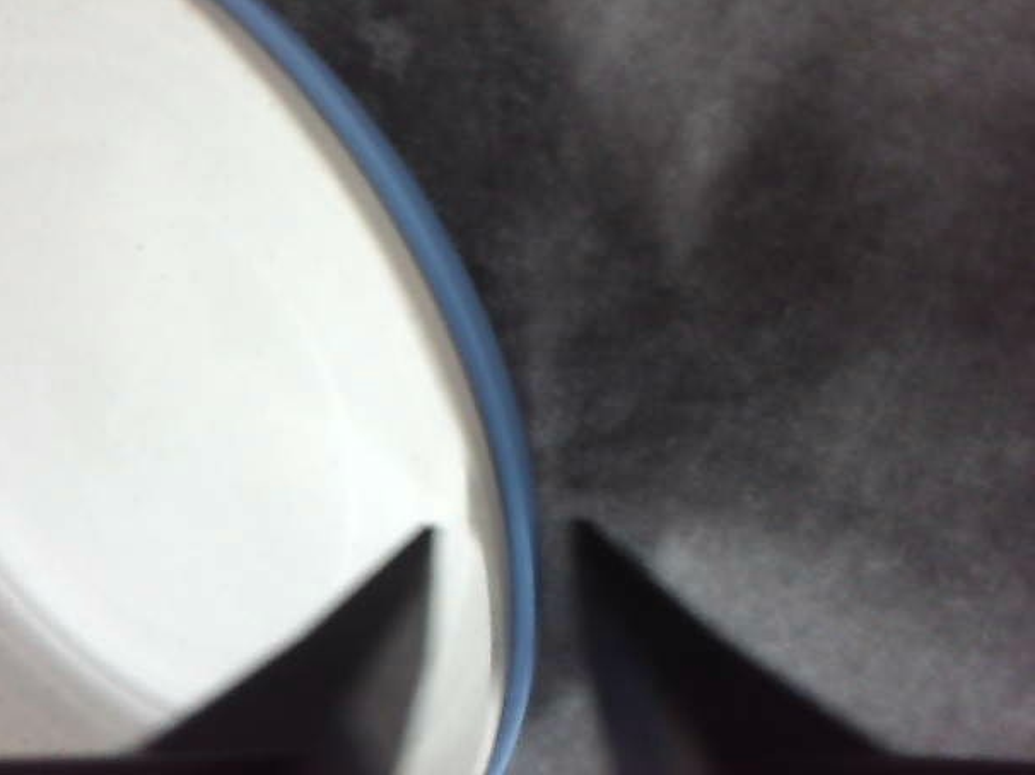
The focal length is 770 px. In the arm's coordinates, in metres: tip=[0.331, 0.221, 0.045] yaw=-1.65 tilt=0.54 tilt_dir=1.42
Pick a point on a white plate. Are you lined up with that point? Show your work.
White plate: at (209, 407)
Going straight down, the gripper lands at: (536, 521)
Gap right in the image ≈ -0.073 m
Gap up in the image ≈ 0.007 m
Image right, in the arm's axes = (cos(yaw), sin(yaw)) = (cos(-1.65), sin(-1.65)) = (-0.079, -0.997)
Image up, in the arm's axes = (-sin(yaw), cos(yaw)) = (0.997, -0.079)
Move = gap right · image right + gap up · image up = -0.073 · (-0.079, -0.997) + 0.007 · (0.997, -0.079) = (0.013, 0.072) m
Goal = tip + move = (0.331, 0.221) + (0.013, 0.072) = (0.344, 0.293) m
Distance to move = √(0.013² + 0.072²) = 0.073 m
Lined up (within 0.02 m)? 0.073 ≥ 0.02, so no
